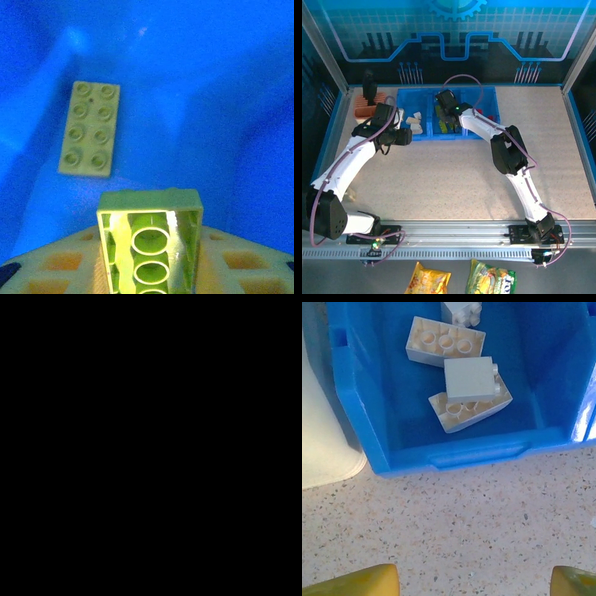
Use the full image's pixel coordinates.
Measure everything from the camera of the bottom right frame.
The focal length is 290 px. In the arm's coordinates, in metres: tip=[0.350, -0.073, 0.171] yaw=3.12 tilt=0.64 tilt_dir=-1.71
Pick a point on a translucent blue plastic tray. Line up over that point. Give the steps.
Translucent blue plastic tray: at (456, 450)
Going straight down, the gripper lands at: (459, 545)
Offset right in the image: about -0.004 m
Offset up in the image: about 0.069 m
Image right, in the arm's axes = (cos(yaw), sin(yaw)) = (cos(3.12), sin(3.12)) = (-1.000, 0.022)
Image up, in the arm's axes = (-sin(yaw), cos(yaw)) = (-0.022, -1.000)
Move = offset right * image right + offset up * image up = -0.004 * (-1.000, 0.022) + 0.069 * (-0.022, -1.000) = (0.002, -0.069) m
New position = tip + move = (0.350, -0.073) + (0.002, -0.069) = (0.352, -0.142) m
Distance to move = sqrt(0.002^2 + (-0.069)^2) = 0.069 m
Lined up to begin with (within 0.02 m)? 0.069 >= 0.02, so no
